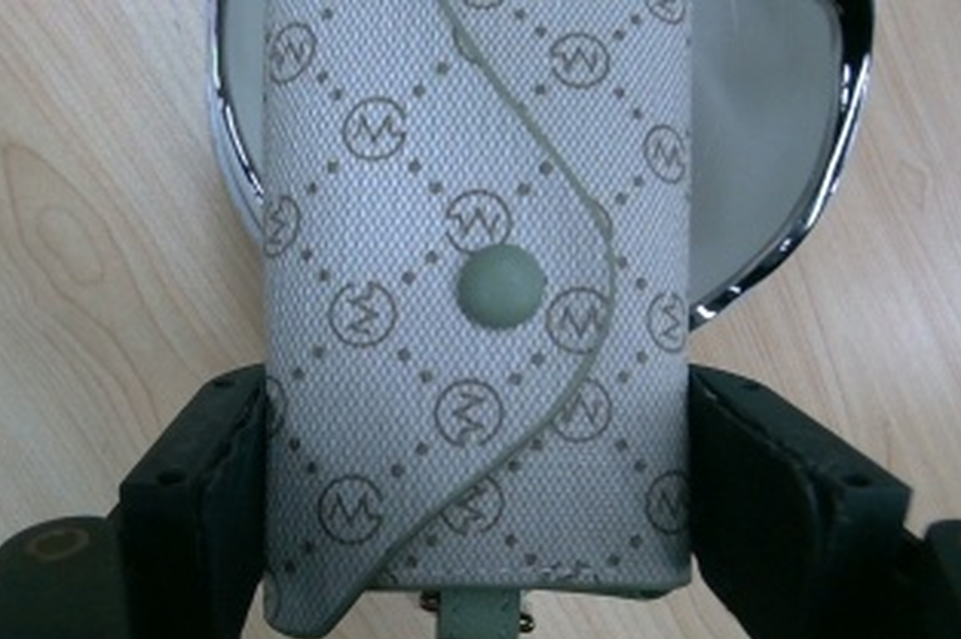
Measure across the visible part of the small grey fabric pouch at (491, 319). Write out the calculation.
Physical size ≈ 5.5 cm
Endpoints: (267, 319), (687, 319)
Size in pixels = 687 − 267 = 420 px
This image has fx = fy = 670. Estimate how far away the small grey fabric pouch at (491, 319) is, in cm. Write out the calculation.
Distance from the camera = focal length × physical size ÷ size in pixels = 670 × 5.5 ÷ 420 = 8.8 cm
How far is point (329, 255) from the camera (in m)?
0.084
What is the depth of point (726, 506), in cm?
8.2
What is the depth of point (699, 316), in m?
0.140
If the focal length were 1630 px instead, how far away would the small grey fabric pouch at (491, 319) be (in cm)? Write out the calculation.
Distance from the camera = focal length × physical size ÷ size in pixels = 1630 × 5.5 ÷ 420 = 21.3 cm
